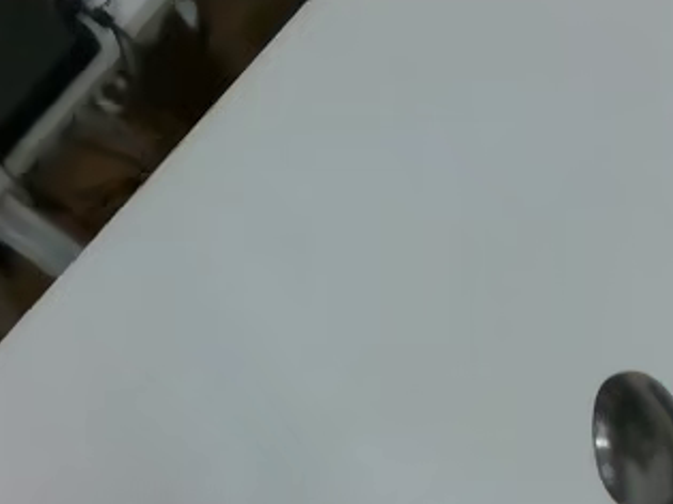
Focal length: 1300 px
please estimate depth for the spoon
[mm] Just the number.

211

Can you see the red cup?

No

